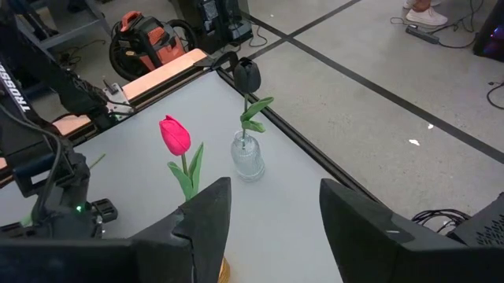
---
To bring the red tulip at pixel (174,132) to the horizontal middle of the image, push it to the right.
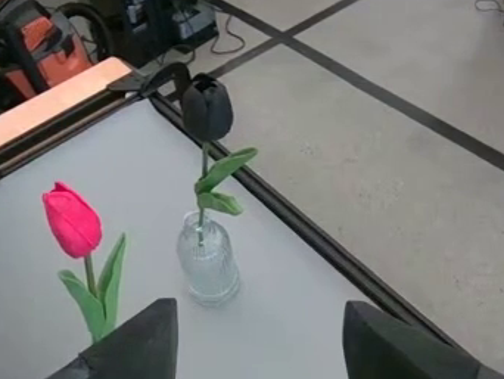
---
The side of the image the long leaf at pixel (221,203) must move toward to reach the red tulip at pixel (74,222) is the left.
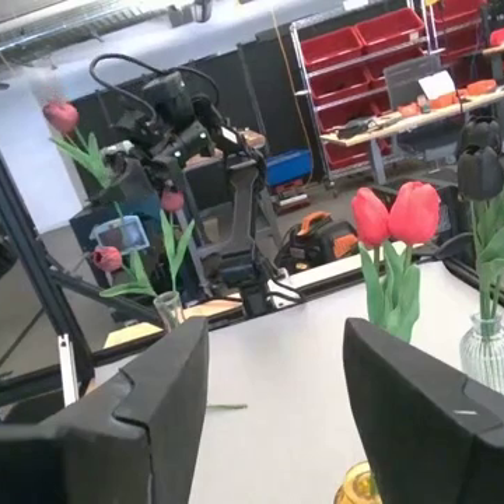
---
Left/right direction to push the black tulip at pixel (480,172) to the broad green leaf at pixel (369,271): left.
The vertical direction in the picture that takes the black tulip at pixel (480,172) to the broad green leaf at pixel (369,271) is down.
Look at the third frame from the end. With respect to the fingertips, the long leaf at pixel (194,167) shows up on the left side of the frame.
